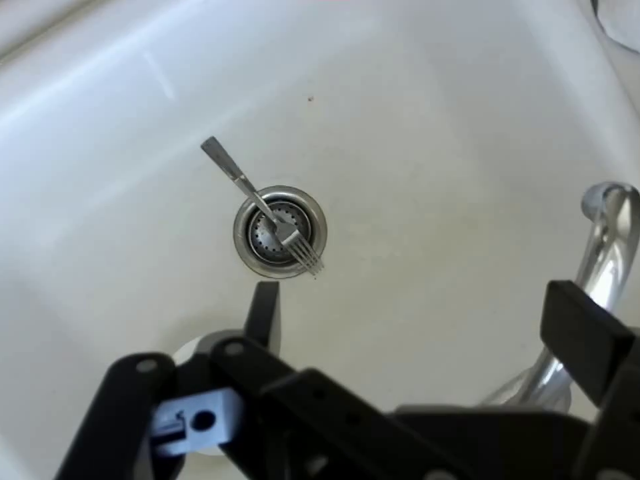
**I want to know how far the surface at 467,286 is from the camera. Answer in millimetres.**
614

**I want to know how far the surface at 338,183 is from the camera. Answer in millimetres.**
599

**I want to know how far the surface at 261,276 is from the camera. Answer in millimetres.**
597

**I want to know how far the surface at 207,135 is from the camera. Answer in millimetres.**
569

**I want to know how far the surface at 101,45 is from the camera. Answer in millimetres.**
372

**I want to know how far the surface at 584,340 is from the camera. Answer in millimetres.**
134

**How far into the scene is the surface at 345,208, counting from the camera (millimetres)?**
602

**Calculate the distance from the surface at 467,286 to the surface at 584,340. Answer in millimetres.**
494

